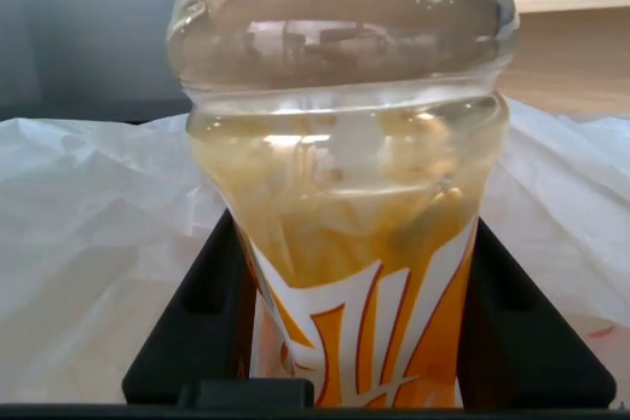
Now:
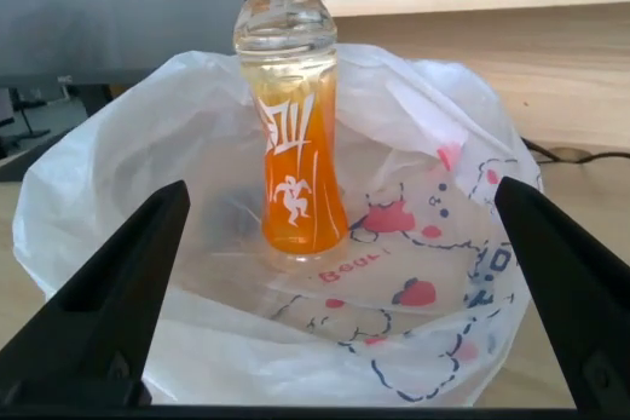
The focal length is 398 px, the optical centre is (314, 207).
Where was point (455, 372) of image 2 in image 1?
out of view
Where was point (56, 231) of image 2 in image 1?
out of view
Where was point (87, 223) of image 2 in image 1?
out of view
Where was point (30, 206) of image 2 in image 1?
out of view
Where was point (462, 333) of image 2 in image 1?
out of view
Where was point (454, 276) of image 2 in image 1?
out of view
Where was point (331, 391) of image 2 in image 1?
out of view
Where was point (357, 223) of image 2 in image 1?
out of view
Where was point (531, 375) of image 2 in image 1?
out of view
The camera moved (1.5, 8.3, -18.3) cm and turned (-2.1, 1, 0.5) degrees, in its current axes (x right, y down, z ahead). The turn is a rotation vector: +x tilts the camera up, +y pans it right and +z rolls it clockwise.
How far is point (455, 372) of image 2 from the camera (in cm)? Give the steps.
Same point in image 1: out of view, so can't triangulate
Depth ≈ 19.4 cm
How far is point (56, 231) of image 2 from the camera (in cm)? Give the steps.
Same point in image 1: out of view, so can't triangulate
Depth ≈ 20.0 cm
